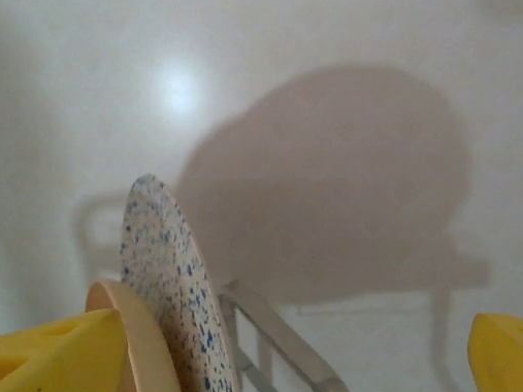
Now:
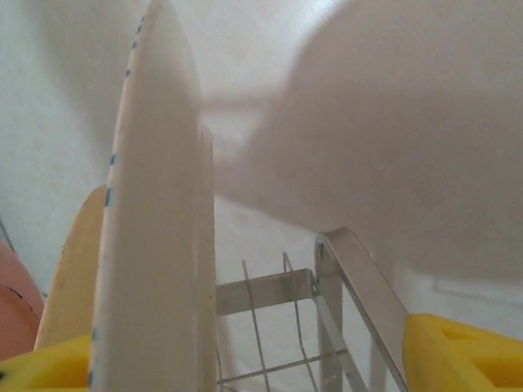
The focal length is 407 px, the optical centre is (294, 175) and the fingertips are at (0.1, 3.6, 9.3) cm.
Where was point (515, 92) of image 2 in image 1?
[328, 179]
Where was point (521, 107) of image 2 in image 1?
[333, 187]
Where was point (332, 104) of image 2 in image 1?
[215, 195]
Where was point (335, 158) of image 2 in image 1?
[220, 231]
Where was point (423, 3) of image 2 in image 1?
[268, 132]
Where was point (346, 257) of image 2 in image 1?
[249, 304]
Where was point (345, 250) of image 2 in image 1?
[246, 299]
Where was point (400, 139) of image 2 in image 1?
[264, 214]
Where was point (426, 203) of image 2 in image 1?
[285, 254]
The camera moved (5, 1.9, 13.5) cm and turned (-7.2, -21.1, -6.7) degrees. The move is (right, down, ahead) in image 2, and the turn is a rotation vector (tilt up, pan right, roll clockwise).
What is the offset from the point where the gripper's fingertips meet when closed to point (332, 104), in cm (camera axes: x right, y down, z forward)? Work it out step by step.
In image 1: (215, 195)
Lens distortion: small
With the camera's turn undone = (215, 195) rotated by (7.2, 21.1, 6.7) degrees = (368, 143)
Disparity in y = 143 - 104 = 39 px
Pixels from centre = 143 - 175 = -32 px
Depth = (focal length × move down - pixels from centre × move ahead) / disparity = (407 × 1.9 - (-32) × 13.5) / 39 = (773.3 - (-432)) / 39 = 1205.3 / 39 = 30.9 cm
Right of the camera = (x - centre x) × depth / focal length = (332 - 294) × 30.9 / 407 = 2.9 cm
Down from the camera = (y - centre y) × depth / focal length = (104 - 175) × 30.9 / 407 = -5.4 cm
Offset = (right, down, depth) - fingertips = (2.9, -5.4, 30.9) - (0.1, 3.6, 9.3) = (2.8, -9.0, 21.6) cm
Between the fingers? no
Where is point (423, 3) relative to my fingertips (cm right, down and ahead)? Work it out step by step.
In image 1: (268, 132)
Lens distortion: small
With the camera's turn undone = (268, 132) rotated by (7.2, 21.1, 6.7) degrees = (432, 82)
Disparity in y = 82 - 3 = 79 px
Pixels from centre = 82 - 175 = -93 px
Depth = (focal length × move down - pixels from centre × move ahead) / disparity = (407 × 1.9 - (-93) × 13.5) / 79 = (773.3 - (-1255.5)) / 79 = 2028.8 / 79 = 25.7 cm
Right of the camera = (x - centre x) × depth / focal length = (423 - 294) × 25.7 / 407 = 8.1 cm
Down from the camera = (y - centre y) × depth / focal length = (3 - 175) × 25.7 / 407 = -10.9 cm
Offset = (right, down, depth) - fingertips = (8.1, -10.9, 25.7) - (0.1, 3.6, 9.3) = (8.0, -14.5, 16.4) cm
Between the fingers? no
